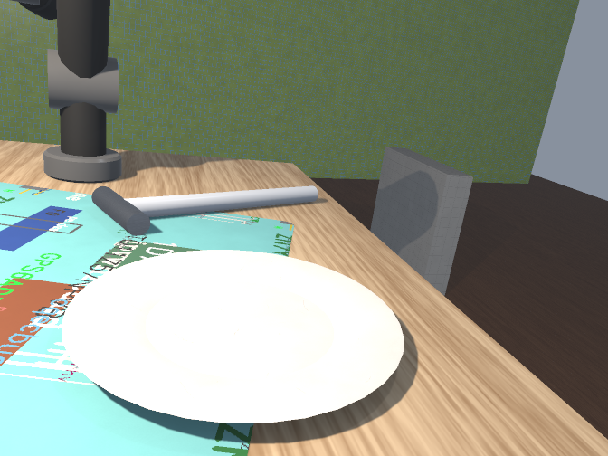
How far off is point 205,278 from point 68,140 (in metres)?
0.393

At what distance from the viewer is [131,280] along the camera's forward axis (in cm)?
42.3

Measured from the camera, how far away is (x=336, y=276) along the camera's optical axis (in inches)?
18.92

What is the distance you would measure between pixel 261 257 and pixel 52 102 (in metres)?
0.405

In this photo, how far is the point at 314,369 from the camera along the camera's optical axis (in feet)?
1.119

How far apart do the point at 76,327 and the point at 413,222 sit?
1.951 m

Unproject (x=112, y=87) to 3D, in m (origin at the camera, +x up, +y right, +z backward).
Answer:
(0.196, -0.267, -0.698)

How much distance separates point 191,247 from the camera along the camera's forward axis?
540mm

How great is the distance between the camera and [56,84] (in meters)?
0.669

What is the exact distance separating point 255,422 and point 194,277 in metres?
0.205

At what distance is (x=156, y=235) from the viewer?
1.837 ft

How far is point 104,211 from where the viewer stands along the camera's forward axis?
1.938 feet

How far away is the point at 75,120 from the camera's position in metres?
0.703

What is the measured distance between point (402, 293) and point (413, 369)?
5.32 inches

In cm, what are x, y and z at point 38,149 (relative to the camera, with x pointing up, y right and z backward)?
(13.5, -45.8, -87.1)

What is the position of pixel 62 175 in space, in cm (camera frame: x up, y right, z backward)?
(7.3, -33.9, -70.7)

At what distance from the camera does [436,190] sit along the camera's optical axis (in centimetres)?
201.1

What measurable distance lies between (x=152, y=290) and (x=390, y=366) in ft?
0.685
